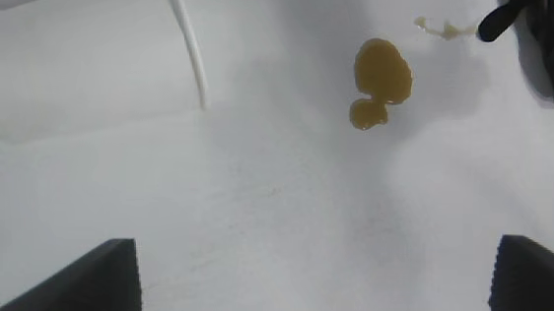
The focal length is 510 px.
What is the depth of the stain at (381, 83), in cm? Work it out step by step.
Physical size ≈ 5.2 cm
Opposite edges: (378, 123), (386, 40)
Size in pixels = √((386 - 378)² + (123 - 40)²) = 83 px
Depth = focal length × physical size / size in pixels = 510 × 5.2 / 83 = 32.0 cm
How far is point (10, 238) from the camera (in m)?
0.227
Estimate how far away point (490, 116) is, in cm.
36.4
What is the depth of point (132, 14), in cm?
25.1
